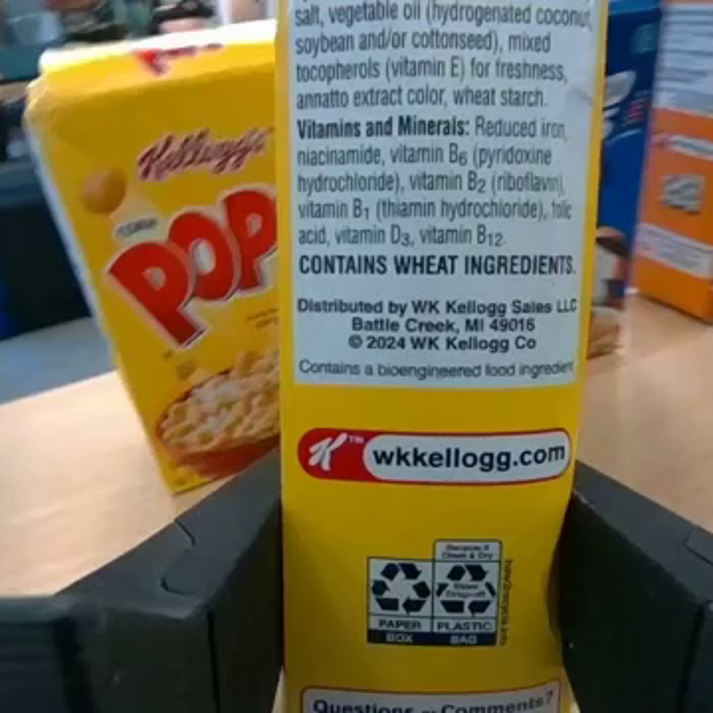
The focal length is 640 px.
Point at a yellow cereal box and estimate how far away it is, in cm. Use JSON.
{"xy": [149, 109], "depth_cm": 15.2}
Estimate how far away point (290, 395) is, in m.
0.080
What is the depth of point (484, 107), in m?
0.071
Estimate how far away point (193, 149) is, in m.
0.161
